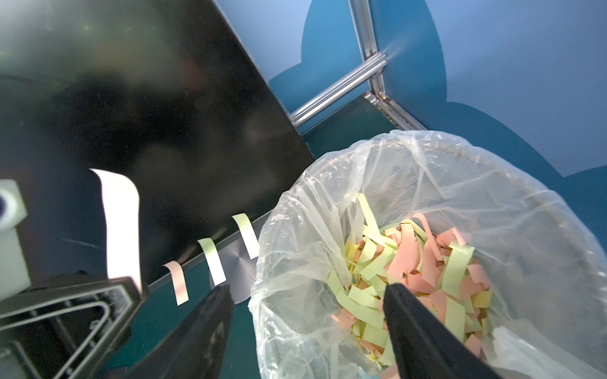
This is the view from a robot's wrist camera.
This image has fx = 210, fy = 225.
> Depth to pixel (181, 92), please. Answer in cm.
22.0 centimeters
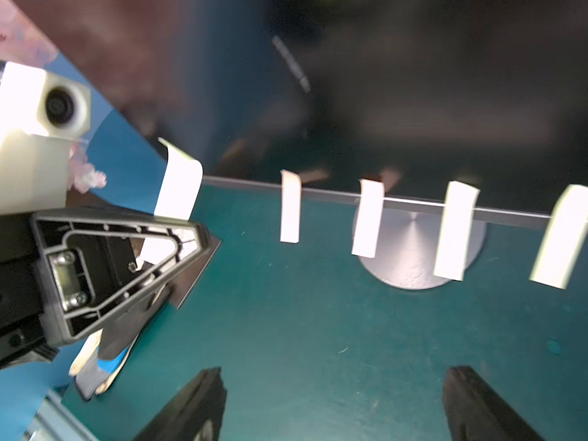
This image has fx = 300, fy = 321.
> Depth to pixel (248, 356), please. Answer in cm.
50.3 centimeters
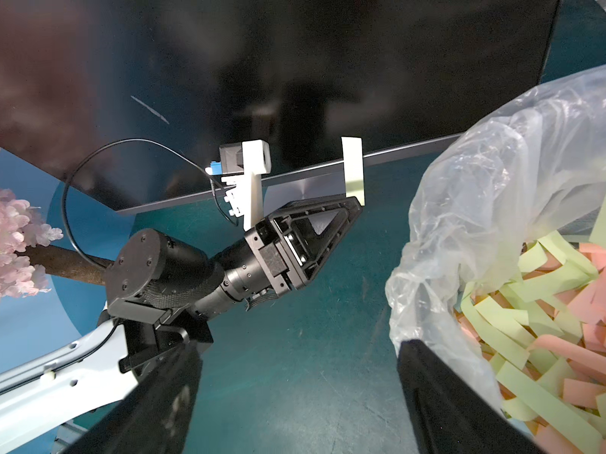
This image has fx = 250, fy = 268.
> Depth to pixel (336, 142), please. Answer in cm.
26.7 centimeters
